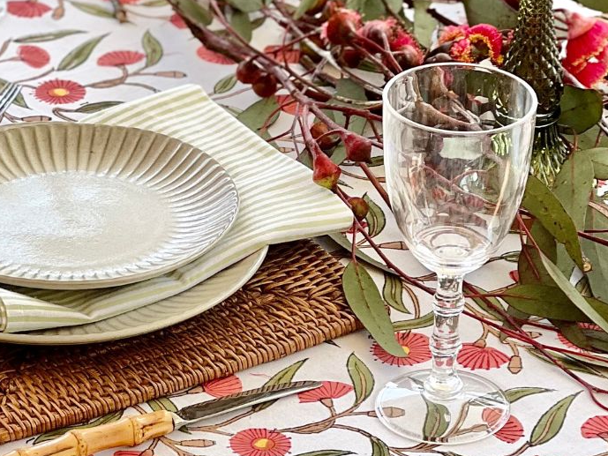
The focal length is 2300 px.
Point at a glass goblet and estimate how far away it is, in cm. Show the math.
Pixel: (453, 225)
Edges: (440, 441), (459, 63)
Size in pixels = sqrt((459 - 440)**2 + (441 - 63)**2) = 378 px
Actual size ~ 20.5 cm
Depth = focal length * actual size / size in pixels = 2300 * 20.5 / 378 = 124.7 cm
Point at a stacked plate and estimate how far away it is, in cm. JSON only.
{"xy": [41, 228], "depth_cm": 135.9}
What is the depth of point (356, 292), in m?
1.347
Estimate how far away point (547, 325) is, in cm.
135.7
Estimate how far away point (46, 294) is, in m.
1.305
